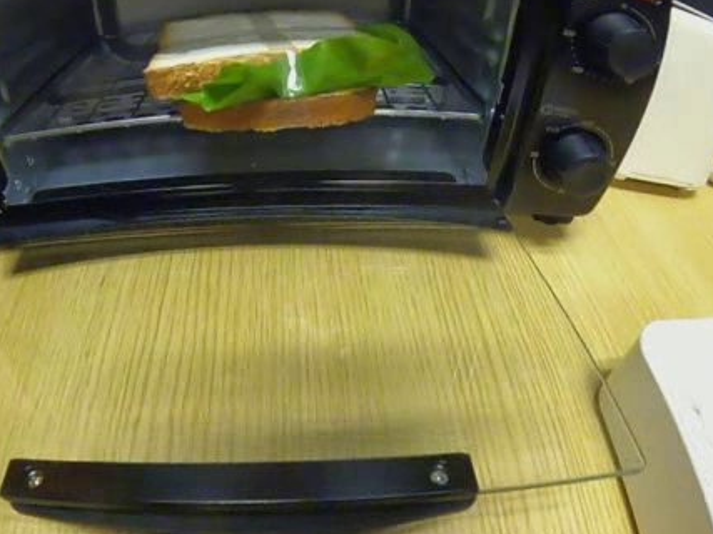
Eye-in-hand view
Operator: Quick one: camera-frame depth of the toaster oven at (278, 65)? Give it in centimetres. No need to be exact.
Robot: Approximately 20 centimetres.
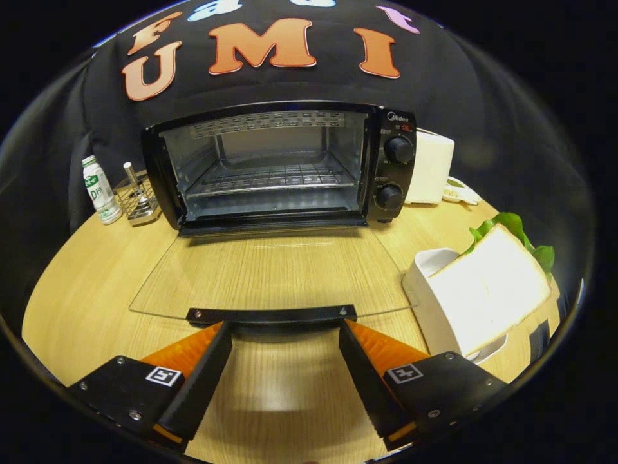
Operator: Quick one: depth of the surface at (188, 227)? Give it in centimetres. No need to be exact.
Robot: Approximately 26 centimetres.
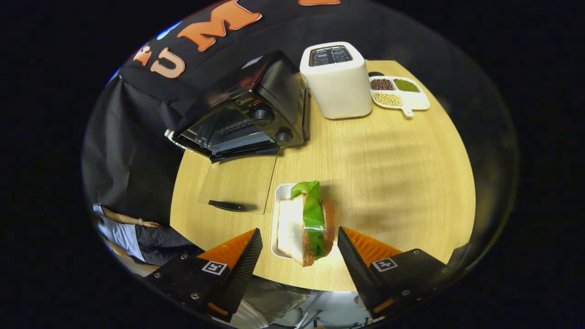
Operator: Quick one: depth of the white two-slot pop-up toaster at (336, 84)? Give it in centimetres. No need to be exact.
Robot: Approximately 23 centimetres.
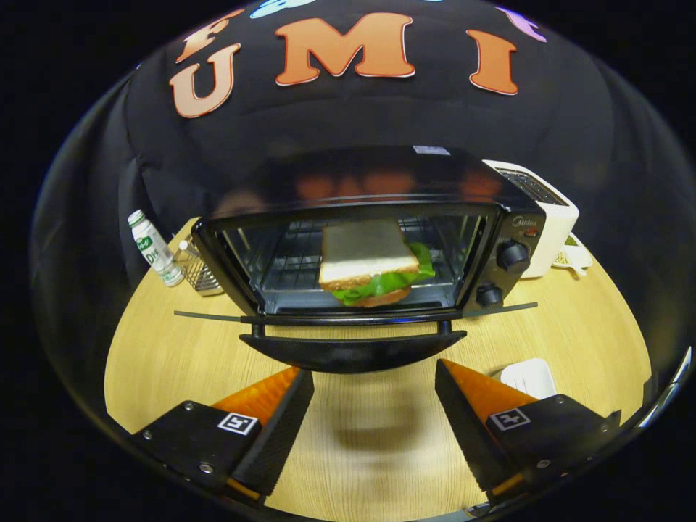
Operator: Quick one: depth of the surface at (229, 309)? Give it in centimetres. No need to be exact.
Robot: Approximately 34 centimetres.
